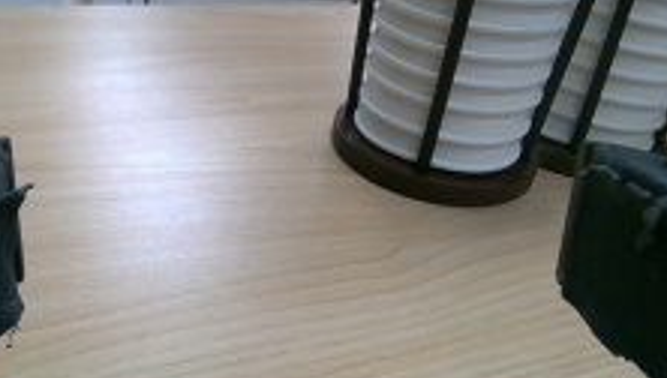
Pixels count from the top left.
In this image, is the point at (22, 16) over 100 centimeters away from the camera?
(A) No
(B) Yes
(A) No
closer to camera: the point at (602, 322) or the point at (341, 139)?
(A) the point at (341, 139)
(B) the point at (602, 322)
(B) the point at (602, 322)
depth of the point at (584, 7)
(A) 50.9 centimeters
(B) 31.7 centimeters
(B) 31.7 centimeters
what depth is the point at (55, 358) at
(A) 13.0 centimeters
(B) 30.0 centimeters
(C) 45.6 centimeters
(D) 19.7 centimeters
(D) 19.7 centimeters
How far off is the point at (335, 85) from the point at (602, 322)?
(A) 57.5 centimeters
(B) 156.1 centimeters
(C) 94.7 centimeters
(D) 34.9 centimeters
(D) 34.9 centimeters
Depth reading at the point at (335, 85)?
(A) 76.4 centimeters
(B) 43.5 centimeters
(B) 43.5 centimeters
